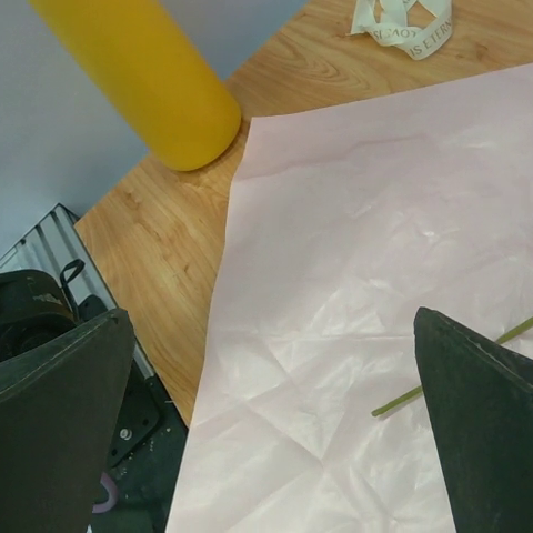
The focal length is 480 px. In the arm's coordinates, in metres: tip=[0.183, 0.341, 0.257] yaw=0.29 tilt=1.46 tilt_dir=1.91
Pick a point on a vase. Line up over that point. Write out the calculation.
Vase: pixel (141, 78)
Where the gripper would land: (414, 459)
Gap right in the picture ~ -0.191 m
Gap up in the picture ~ 0.357 m
Picture right, in the arm's axes = (cos(yaw), sin(yaw)) = (cos(0.29), sin(0.29)) = (0.958, 0.286)
Picture up, in the arm's axes = (-sin(yaw), cos(yaw)) = (-0.286, 0.958)
Move = gap right * picture right + gap up * picture up = -0.191 * (0.958, 0.286) + 0.357 * (-0.286, 0.958) = (-0.285, 0.287) m
Goal = tip + move = (0.183, 0.341) + (-0.285, 0.287) = (-0.102, 0.628) m
Length of the move = sqrt((-0.285)**2 + 0.287**2) = 0.404 m
Lined up already (within 0.02 m)? 0.404 >= 0.02, so no
